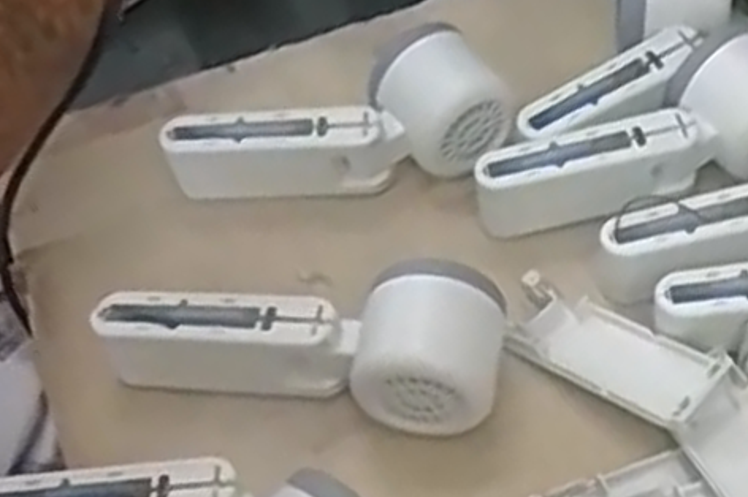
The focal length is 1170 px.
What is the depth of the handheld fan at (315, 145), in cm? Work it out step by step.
Edge pixels: (186, 196), (502, 78)
True size: about 16.0 cm
Size in the image = sqrt((502 - 186)^2 + (196 - 78)^2) = 337 px
Distance = focal length * true size / size in the image = 1170 * 16.0 / 337 = 55.5 cm
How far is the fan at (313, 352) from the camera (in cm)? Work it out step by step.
Edge pixels: (101, 300), (501, 368)
True size: about 16.8 cm
Size in the image = sqrt((501 - 101)^2 + (368 - 300)^2) = 406 px
Distance = focal length * true size / size in the image = 1170 * 16.8 / 406 = 48.4 cm
